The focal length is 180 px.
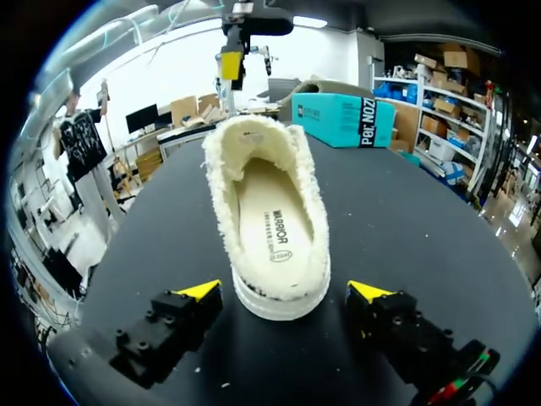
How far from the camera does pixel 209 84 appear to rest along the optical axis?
2225mm

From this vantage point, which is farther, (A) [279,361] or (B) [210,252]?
(B) [210,252]

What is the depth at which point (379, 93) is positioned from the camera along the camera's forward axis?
2.335 metres

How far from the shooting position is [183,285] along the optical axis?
13.8cm

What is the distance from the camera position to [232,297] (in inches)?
5.18

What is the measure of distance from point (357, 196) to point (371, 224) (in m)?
0.062

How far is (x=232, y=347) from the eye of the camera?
0.320 feet

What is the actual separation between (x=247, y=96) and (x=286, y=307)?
3345 mm

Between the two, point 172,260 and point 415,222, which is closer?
point 172,260

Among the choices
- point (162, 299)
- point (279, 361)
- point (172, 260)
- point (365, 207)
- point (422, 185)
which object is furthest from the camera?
point (422, 185)

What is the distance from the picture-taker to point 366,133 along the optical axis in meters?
0.415

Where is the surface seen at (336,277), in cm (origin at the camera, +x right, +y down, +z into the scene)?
(4.8, 5.3, 14.4)

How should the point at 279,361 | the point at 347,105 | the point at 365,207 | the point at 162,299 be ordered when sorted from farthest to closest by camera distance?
the point at 347,105, the point at 365,207, the point at 279,361, the point at 162,299

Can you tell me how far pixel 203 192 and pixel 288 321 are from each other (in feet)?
0.775

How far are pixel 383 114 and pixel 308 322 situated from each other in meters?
0.535

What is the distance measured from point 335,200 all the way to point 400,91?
3307 millimetres

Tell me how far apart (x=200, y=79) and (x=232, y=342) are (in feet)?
11.275

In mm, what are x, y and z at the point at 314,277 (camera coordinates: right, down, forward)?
(19, 35, 98)

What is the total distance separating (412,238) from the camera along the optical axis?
0.170 metres

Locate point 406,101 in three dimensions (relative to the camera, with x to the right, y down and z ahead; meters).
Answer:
(2.009, -1.850, 1.891)

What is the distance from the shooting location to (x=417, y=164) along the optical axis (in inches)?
53.55

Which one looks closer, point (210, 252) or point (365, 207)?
point (210, 252)

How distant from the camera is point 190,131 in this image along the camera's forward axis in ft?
3.600
